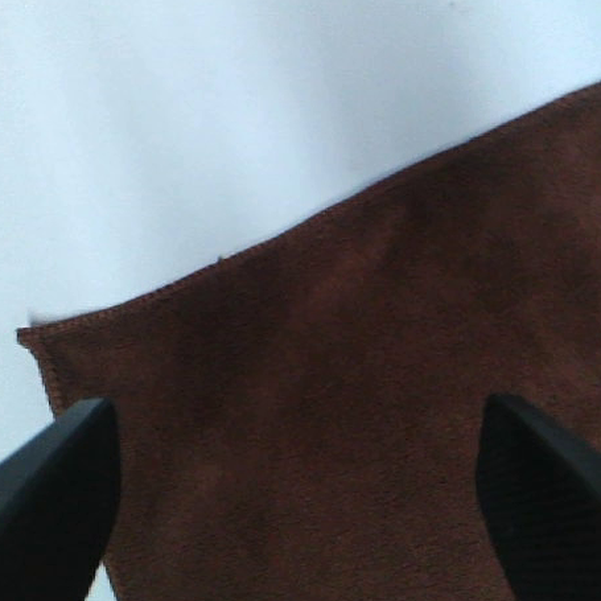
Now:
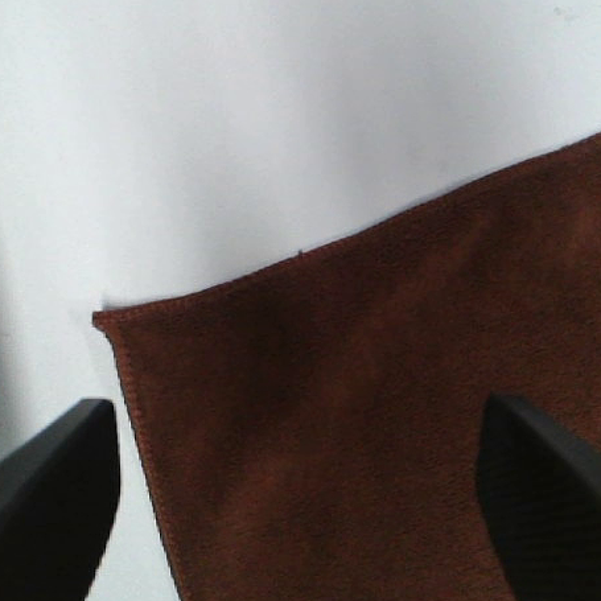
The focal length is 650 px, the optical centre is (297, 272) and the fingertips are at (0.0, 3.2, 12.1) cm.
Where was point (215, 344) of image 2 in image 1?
[140, 355]
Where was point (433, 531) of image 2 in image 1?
[368, 531]
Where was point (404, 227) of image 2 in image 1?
[318, 228]
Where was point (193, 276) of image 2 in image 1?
[116, 288]
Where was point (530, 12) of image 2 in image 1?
[426, 8]
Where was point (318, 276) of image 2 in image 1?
[238, 281]
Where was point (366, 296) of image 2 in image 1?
[285, 298]
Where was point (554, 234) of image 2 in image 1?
[464, 226]
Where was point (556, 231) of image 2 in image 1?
[467, 223]
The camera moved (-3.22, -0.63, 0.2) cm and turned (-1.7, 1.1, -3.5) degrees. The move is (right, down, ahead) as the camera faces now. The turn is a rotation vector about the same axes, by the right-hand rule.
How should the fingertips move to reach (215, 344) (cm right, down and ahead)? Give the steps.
Match in image 1: (140, 355)
Lens distortion: small
With the camera's turn undone = (140, 355) rotated by (1.7, -1.1, 3.5) degrees = (123, 326)
Shift in x = 123 - 215 = -92 px
Pixels from centre = 123 - 297 = -174 px
Depth = (focal length * move right - pixels from centre * move ahead) / shift = (650 * (-3.22) - (-174) * 0.2) / (-92) = (-2093 - (-34.8)) / (-92) = -2058.2 / (-92) = 22.4 cm
Right of the camera = (x - centre x) * depth / focal length = (215 - 297) * 22.4 / 650 = -2.8 cm
Down from the camera = (y - centre y) * depth / focal length = (344 - 272) * 22.4 / 650 = 2.5 cm
From the fingertips = (right, down, depth) - fingertips = (-2.8, 2.5, 22.4) - (0.0, 3.2, 12.1) = (-2.8, -0.7, 10.3) cm
Between the fingers? no
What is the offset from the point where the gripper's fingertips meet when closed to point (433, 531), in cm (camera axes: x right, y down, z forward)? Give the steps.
Match in image 1: (368, 531)
Lens distortion: small
With the camera's turn undone = (368, 531) rotated by (1.7, -1.1, 3.5) degrees = (340, 512)
Shift in x = 340 - 433 = -93 px
Pixels from centre = 340 - 297 = 43 px
Depth = (focal length * move right - pixels from centre * move ahead) / shift = (650 * (-3.22) - 43 * 0.2) / (-93) = (-2093 - 8.6) / (-93) = -2101.6 / (-93) = 22.6 cm
Right of the camera = (x - centre x) * depth / focal length = (433 - 297) * 22.6 / 650 = 4.7 cm
Down from the camera = (y - centre y) * depth / focal length = (531 - 272) * 22.6 / 650 = 9.0 cm
From the fingertips = (right, down, depth) - fingertips = (4.7, 9.0, 22.6) - (0.0, 3.2, 12.1) = (4.7, 5.8, 10.5) cm
Between the fingers? no
